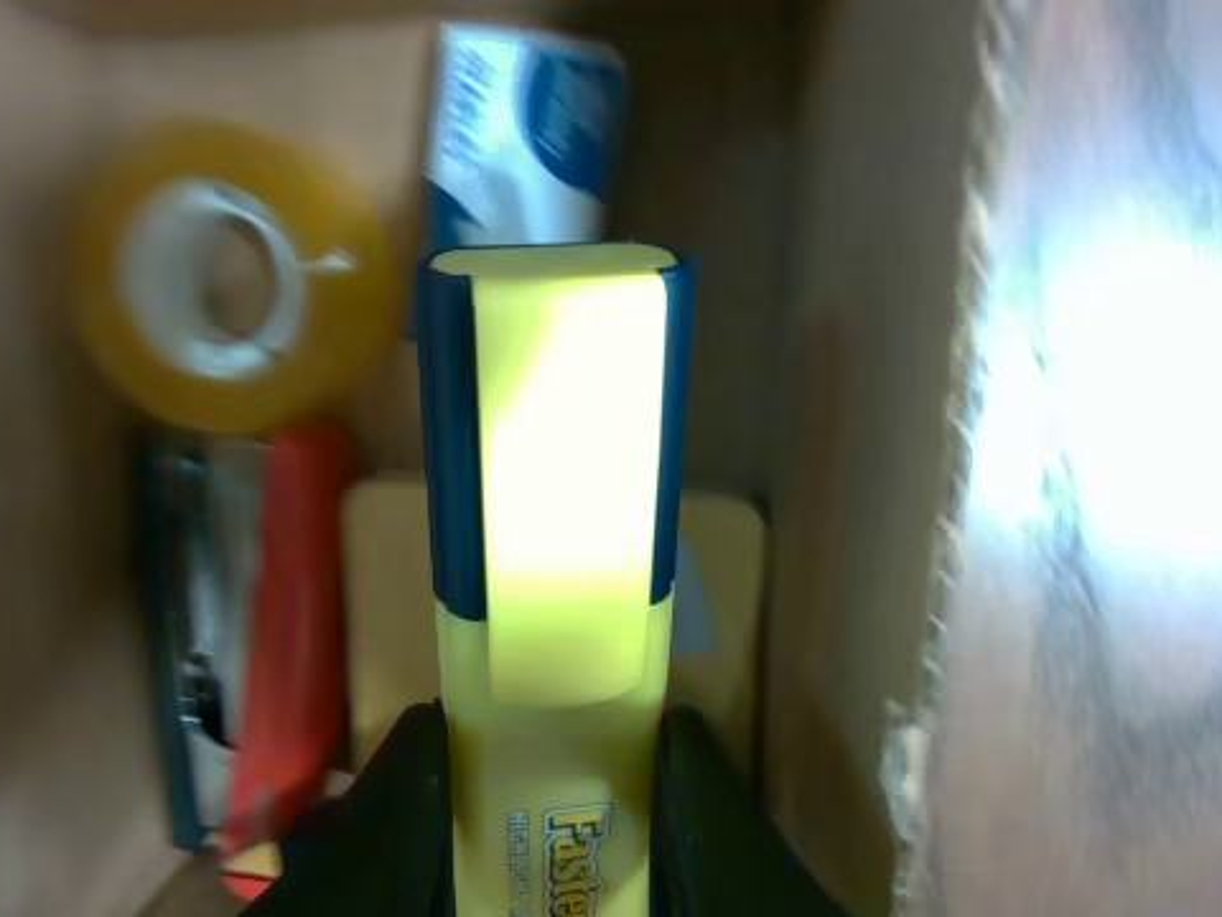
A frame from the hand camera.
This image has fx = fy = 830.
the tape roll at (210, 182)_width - 5.7 cm
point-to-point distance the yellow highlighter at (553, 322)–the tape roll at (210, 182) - 10.7 cm
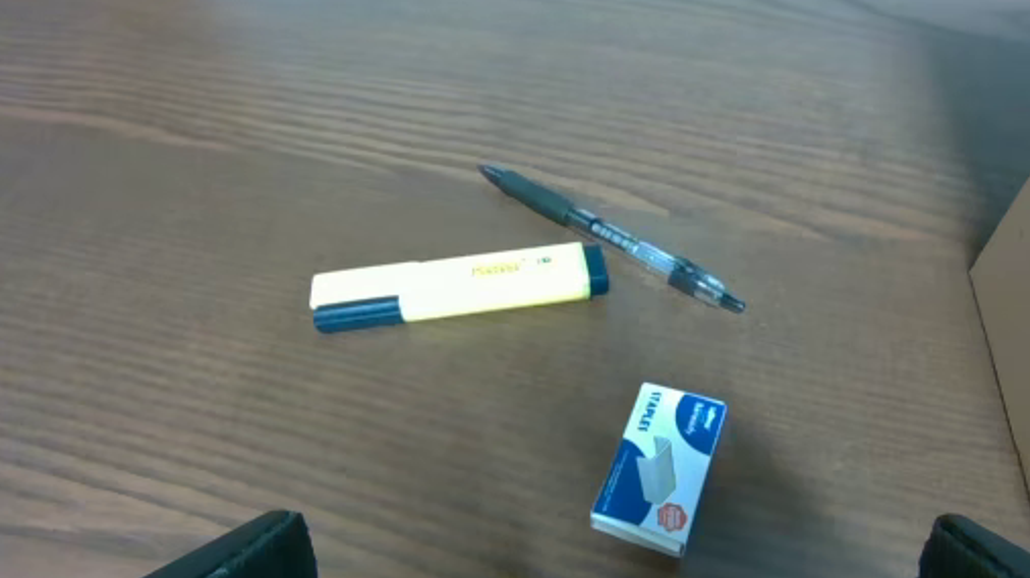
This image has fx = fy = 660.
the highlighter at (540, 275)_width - 2.2 cm
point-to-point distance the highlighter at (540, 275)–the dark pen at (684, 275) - 6.1 cm
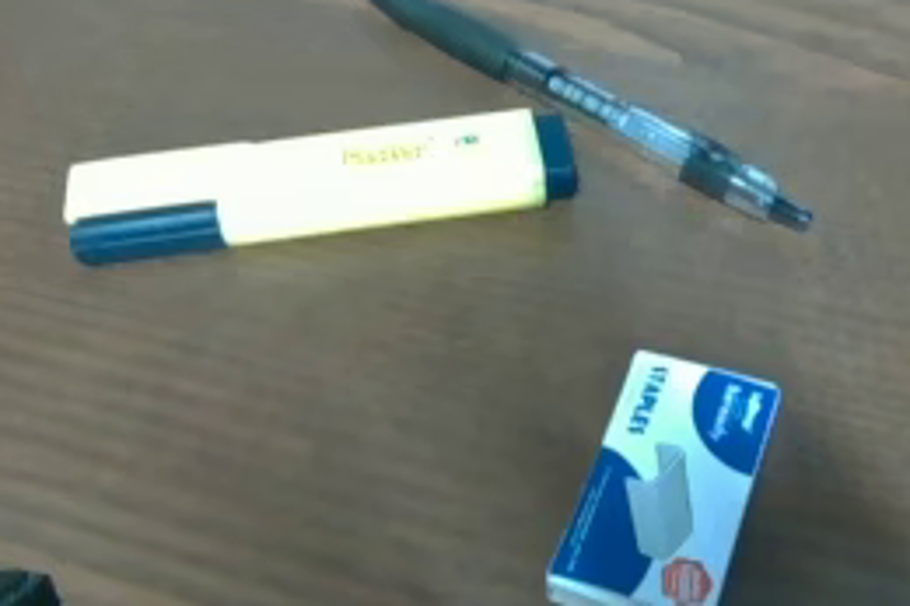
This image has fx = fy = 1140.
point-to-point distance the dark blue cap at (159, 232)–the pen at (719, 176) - 13.1 cm
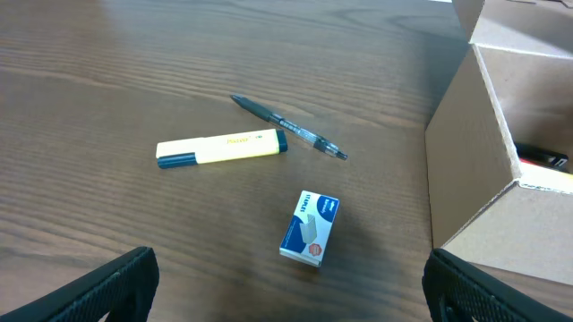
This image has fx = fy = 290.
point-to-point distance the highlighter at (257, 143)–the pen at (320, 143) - 6.1 cm
